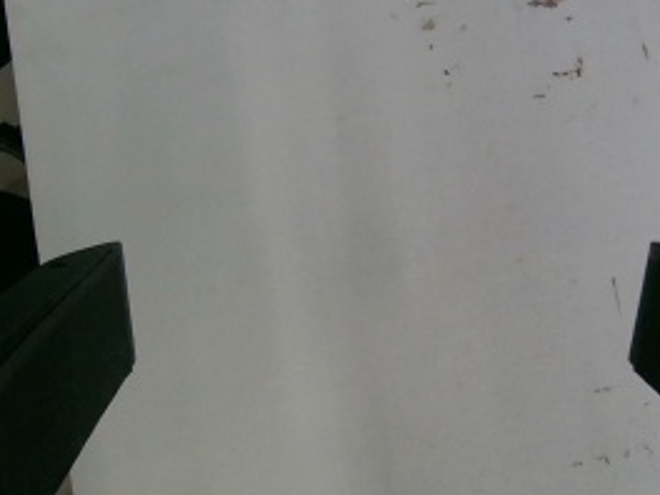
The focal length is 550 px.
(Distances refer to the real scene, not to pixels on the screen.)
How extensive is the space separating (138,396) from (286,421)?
0.205 feet

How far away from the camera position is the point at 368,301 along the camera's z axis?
229 millimetres

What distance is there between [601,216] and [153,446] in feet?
0.69

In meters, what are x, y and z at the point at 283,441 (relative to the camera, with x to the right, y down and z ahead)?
(-0.019, 0.080, 0.226)

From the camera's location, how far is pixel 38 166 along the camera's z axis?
0.24 m

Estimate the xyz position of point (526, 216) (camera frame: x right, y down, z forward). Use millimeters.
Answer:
(83, -13, 230)

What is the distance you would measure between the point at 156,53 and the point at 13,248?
0.851 ft

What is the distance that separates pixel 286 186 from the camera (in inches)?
9.15

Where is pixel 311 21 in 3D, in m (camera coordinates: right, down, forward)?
(-0.008, -0.100, 0.236)

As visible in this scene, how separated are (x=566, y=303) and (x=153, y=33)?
213 millimetres

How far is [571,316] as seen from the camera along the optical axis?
0.744ft

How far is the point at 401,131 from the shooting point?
0.23 metres

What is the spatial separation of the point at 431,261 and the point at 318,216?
5.1 cm

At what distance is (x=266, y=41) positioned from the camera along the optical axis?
0.24 metres

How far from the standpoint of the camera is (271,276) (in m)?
0.23

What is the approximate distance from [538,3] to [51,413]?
0.24 metres

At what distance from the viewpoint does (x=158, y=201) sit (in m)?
0.23

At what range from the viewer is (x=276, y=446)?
0.23 metres

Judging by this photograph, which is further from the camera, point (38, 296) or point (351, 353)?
point (351, 353)

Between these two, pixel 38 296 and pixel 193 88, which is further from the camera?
pixel 193 88
